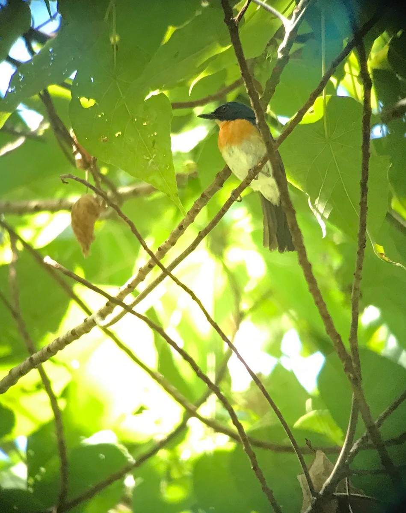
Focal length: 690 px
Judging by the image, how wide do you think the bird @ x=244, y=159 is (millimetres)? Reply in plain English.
The bird @ x=244, y=159 is roughly 45 mm across.
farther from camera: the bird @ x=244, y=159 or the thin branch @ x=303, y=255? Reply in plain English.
Given the bird @ x=244, y=159 and the thin branch @ x=303, y=255, the farther one from the lens is the bird.
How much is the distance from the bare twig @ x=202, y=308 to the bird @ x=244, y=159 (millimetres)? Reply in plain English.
The real-world distance between the bare twig @ x=202, y=308 and the bird @ x=244, y=159 is approximately 178 mm.
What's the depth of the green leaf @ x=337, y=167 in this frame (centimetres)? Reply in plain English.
In camera coordinates, the green leaf @ x=337, y=167 has a depth of 55.2 cm.
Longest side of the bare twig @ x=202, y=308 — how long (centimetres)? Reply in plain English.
The span of the bare twig @ x=202, y=308 along its longest direction is 28.1 cm.
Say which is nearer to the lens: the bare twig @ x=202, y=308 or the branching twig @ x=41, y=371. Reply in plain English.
For the bare twig @ x=202, y=308 versus the branching twig @ x=41, y=371, closer to the camera is the bare twig.
